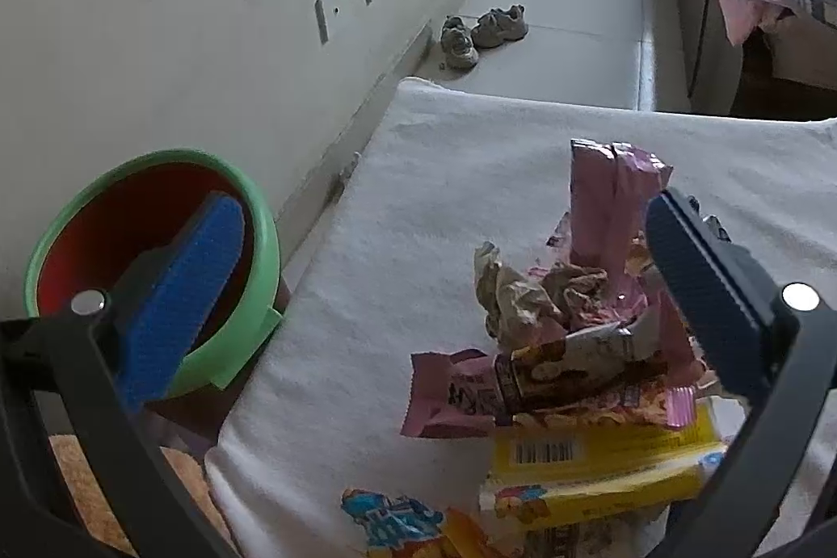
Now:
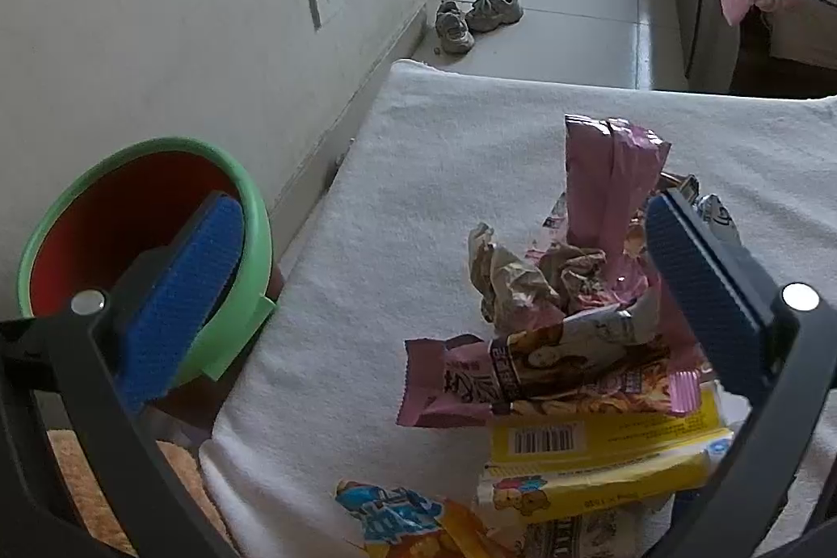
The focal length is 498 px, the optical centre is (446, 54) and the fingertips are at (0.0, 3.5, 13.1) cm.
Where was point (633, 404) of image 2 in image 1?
[631, 417]
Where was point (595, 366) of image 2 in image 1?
[596, 380]
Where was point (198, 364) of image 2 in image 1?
[205, 373]
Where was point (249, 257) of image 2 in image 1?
[257, 268]
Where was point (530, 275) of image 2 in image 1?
[534, 293]
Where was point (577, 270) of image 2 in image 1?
[579, 289]
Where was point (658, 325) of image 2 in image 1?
[657, 342]
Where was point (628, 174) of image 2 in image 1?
[630, 196]
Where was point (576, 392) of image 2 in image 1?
[576, 405]
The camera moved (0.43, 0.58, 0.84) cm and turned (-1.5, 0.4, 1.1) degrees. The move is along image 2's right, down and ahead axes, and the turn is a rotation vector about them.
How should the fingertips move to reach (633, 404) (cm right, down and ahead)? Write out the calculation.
Match in image 1: (631, 417)
Lens distortion: too large to triangulate
Depth by eye ≈ 16.1 cm
Right of the camera ≈ 7.9 cm
Down from the camera ≈ 14.8 cm
From the fingertips = (right, down, depth) - fingertips = (7.9, 14.8, 16.1) - (0.0, 3.5, 13.1) = (7.9, 11.3, 3.0) cm
Would the fingertips close on that exact spot? no
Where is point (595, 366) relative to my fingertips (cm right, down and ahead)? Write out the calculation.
Match in image 1: (596, 380)
Lens distortion: too large to triangulate
Depth by eye ≈ 18.4 cm
Right of the camera ≈ 6.7 cm
Down from the camera ≈ 14.0 cm
From the fingertips = (right, down, depth) - fingertips = (6.7, 14.0, 18.4) - (0.0, 3.5, 13.1) = (6.7, 10.5, 5.3) cm
Would the fingertips close on that exact spot? no
